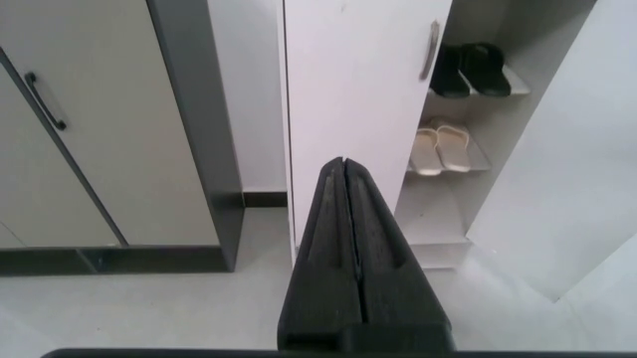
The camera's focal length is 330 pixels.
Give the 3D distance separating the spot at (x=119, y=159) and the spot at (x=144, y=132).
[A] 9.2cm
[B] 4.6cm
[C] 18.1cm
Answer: A
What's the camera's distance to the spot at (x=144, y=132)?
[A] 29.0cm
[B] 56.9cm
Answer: B
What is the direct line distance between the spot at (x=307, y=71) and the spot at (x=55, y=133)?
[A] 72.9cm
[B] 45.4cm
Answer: B
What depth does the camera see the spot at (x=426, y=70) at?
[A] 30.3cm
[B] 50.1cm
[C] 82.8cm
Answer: B
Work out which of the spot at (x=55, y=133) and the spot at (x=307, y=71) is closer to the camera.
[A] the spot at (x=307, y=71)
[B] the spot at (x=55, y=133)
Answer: A
